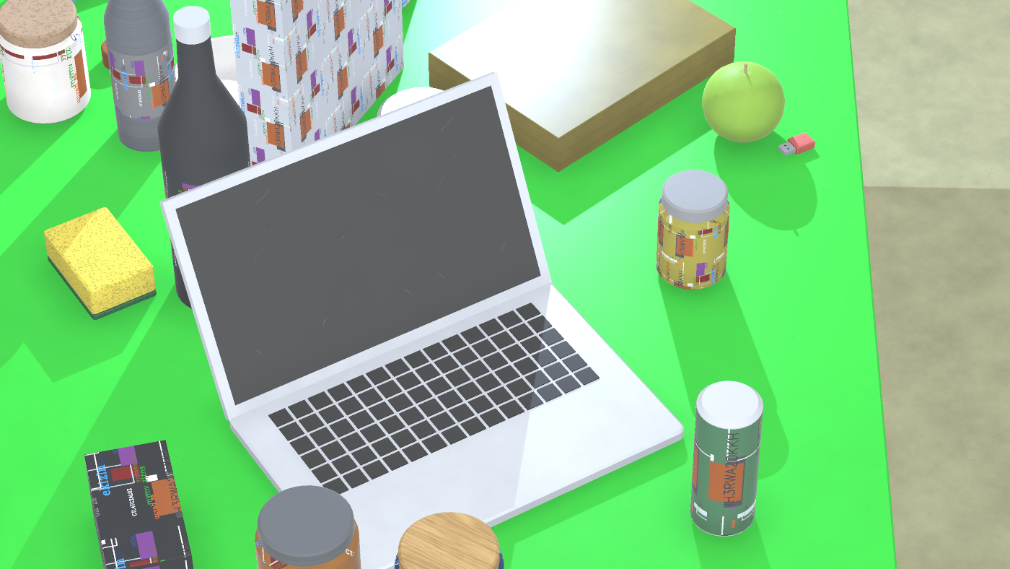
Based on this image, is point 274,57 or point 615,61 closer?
point 274,57

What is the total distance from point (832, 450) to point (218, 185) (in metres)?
0.561

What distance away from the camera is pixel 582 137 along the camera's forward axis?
265.3 centimetres

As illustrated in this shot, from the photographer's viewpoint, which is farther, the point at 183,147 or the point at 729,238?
the point at 729,238

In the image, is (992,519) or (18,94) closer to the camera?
(18,94)

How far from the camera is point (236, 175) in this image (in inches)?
93.18

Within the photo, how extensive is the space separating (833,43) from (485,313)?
1.716 feet

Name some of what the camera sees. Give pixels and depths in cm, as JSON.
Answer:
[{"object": "sponge", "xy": [100, 263], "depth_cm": 251.2}, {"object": "can", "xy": [726, 458], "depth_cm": 225.1}]

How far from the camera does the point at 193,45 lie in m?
2.342

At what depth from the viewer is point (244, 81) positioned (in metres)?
2.565

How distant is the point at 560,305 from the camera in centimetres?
250.4

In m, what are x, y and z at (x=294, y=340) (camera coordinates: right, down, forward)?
(-0.179, 0.048, 2.418)

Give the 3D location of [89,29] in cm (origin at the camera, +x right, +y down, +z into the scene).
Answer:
(-41.3, -25.3, 281.8)

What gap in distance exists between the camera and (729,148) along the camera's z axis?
105.46 inches

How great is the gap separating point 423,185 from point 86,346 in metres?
0.330

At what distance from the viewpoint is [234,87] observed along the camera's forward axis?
2.743 m

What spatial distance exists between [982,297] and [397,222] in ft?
4.785

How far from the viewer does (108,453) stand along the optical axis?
7.504ft
